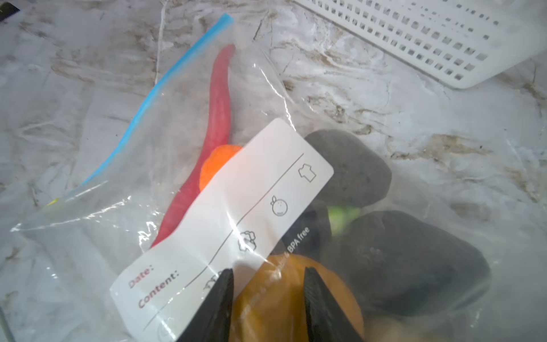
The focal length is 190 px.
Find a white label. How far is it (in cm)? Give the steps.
Position in the image: (236, 213)
Endpoints: (188, 209), (250, 268)
Span in pixels = √((250 - 188)² + (268 - 209)²) = 86 px
True span ≈ 4.7 cm
Distance = focal length × true span / span in pixels = 190 × 4.7 / 86 = 10.4 cm
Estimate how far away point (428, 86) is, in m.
0.221
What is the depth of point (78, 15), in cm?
29.7
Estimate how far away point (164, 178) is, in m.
0.197
